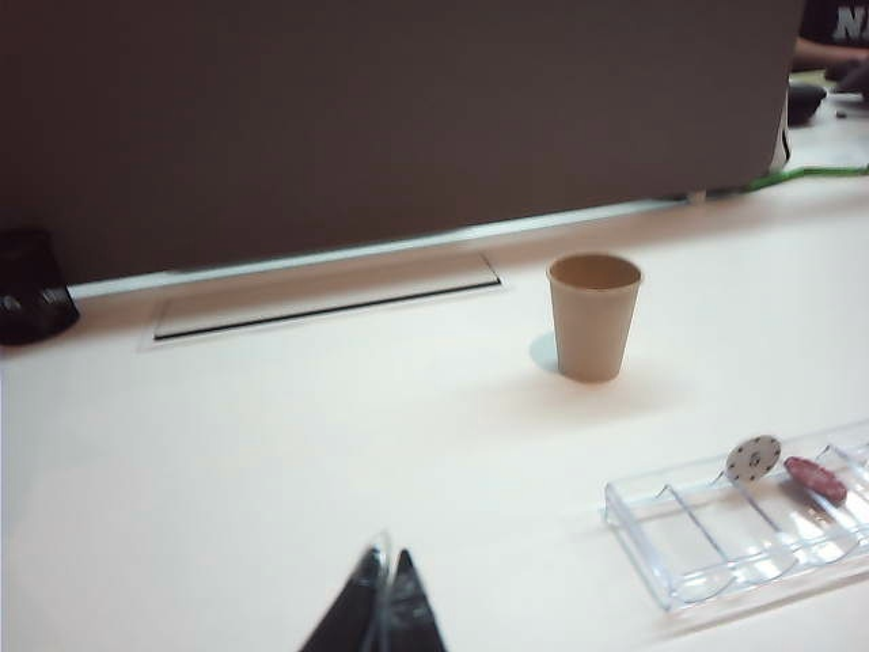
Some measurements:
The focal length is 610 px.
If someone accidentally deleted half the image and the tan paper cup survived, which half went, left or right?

Left

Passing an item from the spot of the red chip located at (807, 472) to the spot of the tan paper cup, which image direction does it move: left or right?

Left

